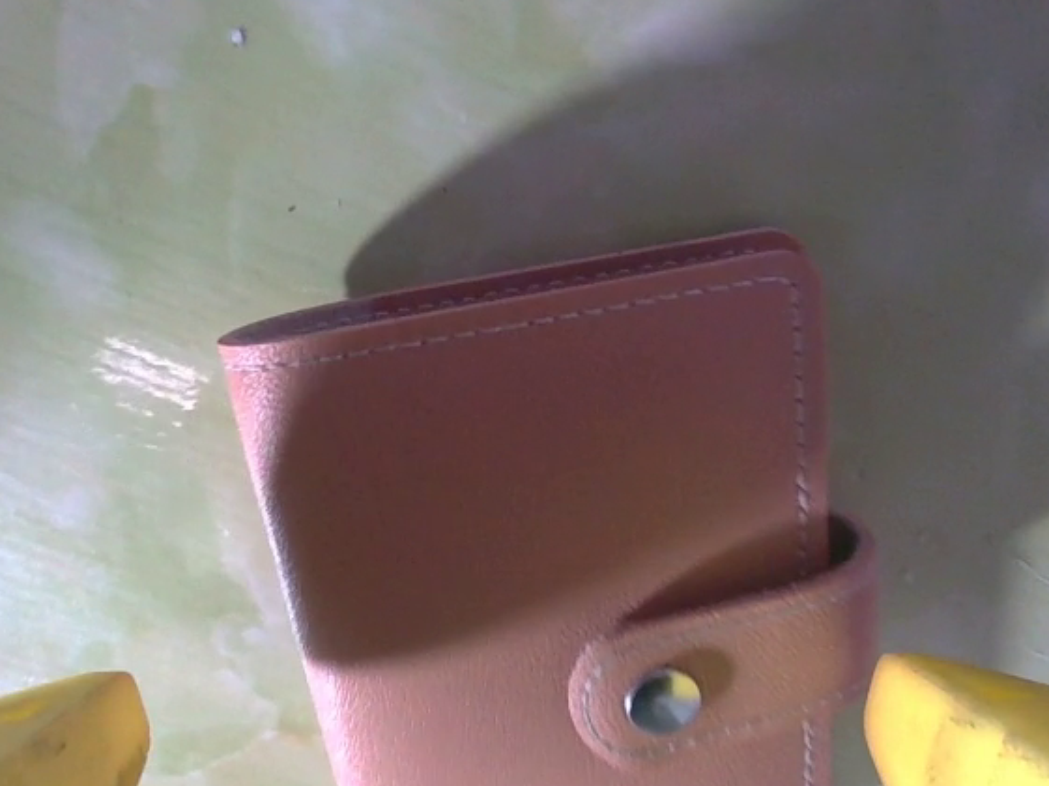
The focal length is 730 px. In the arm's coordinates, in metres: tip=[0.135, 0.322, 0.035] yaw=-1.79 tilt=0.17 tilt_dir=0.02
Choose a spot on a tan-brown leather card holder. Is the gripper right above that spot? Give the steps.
Tan-brown leather card holder: pixel (584, 599)
Where the gripper would land: (505, 682)
Offset right in the picture: about 0.010 m
Offset up in the picture: about 0.011 m
Picture right, in the arm's axes = (cos(yaw), sin(yaw)) = (cos(-1.79), sin(-1.79)) = (-0.217, -0.976)
Picture up, in the arm's axes = (-sin(yaw), cos(yaw)) = (0.976, -0.217)
Move = offset right * picture right + offset up * picture up = 0.010 * (-0.217, -0.976) + 0.011 * (0.976, -0.217) = (0.009, -0.012) m
Goal = tip + move = (0.135, 0.322) + (0.009, -0.012) = (0.144, 0.310) m
Distance to move = sqrt(0.009^2 + (-0.012)^2) = 0.015 m
Lined up (within 0.02 m)? 0.015 < 0.02, so yes
